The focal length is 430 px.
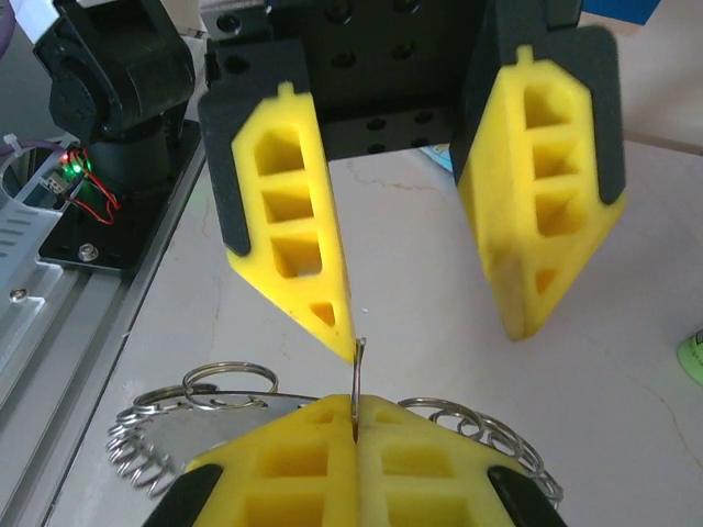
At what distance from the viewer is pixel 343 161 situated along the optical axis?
459 mm

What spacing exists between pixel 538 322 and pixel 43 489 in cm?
26.9

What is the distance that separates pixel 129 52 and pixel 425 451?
29.8cm

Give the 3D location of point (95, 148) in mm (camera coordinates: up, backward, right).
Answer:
(85, -318, -189)

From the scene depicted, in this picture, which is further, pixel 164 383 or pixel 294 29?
pixel 164 383

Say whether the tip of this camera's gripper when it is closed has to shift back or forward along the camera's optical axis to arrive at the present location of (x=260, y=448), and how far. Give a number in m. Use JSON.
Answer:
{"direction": "back", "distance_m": 0.024}

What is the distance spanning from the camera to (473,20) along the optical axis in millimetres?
107

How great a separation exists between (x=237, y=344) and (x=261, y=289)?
219mm

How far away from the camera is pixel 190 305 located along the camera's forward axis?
31.6 centimetres

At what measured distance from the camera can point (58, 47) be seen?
26.0 centimetres

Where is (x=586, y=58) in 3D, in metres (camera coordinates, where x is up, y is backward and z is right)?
(0.046, -0.096, 0.053)

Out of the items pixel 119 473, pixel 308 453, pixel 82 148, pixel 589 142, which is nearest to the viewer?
pixel 308 453

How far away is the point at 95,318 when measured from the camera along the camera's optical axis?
297 millimetres

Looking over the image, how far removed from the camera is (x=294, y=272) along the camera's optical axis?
0.11 metres

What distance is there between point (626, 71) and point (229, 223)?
69.2cm

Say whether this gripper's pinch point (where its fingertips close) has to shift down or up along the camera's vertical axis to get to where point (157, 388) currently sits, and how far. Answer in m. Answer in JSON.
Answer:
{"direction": "down", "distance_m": 0.046}

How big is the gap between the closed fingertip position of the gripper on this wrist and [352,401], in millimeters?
10

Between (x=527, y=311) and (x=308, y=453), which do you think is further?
(x=527, y=311)

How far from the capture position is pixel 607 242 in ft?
1.49

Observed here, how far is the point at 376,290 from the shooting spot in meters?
0.36

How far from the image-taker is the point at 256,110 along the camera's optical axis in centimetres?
9.8

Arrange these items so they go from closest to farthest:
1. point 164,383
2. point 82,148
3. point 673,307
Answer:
point 164,383
point 82,148
point 673,307

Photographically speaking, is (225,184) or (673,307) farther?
(673,307)

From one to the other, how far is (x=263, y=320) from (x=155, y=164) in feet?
0.50

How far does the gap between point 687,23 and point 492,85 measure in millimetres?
645

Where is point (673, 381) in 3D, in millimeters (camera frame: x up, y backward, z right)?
(-98, -353, 268)

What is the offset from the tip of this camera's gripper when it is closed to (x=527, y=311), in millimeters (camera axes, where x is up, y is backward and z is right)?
(23, -6, 40)
